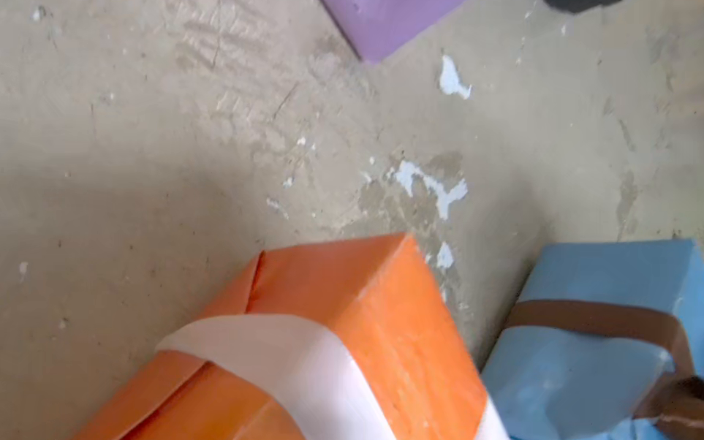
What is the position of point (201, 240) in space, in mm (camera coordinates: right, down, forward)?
(-57, 7, 179)

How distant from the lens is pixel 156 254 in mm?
165

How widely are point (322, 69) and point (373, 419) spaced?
0.547ft

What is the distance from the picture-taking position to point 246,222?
19.6cm

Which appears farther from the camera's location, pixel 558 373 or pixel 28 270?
pixel 558 373

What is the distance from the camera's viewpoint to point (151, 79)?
17.5 cm

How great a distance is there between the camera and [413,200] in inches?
11.00

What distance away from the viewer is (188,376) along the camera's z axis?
0.109 metres

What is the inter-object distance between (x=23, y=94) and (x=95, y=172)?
0.030 m

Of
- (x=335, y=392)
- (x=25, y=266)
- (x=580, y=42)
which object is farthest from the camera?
(x=580, y=42)

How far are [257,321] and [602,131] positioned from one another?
1.394 ft

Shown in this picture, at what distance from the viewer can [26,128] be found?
0.139m

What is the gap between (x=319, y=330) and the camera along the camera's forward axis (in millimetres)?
115

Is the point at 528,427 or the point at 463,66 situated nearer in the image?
the point at 528,427

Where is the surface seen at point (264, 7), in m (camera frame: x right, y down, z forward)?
(-0.040, -0.084, 0.221)

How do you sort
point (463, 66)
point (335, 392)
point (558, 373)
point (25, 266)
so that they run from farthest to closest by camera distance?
1. point (463, 66)
2. point (558, 373)
3. point (25, 266)
4. point (335, 392)

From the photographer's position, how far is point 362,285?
126 millimetres

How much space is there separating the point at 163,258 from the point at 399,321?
8.7 centimetres

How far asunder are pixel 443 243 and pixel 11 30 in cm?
22.7

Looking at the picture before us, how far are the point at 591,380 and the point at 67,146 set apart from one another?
0.252 metres

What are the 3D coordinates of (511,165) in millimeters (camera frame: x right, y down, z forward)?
(96, -30, 361)

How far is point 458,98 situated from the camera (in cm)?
32.4

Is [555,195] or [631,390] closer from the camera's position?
[631,390]
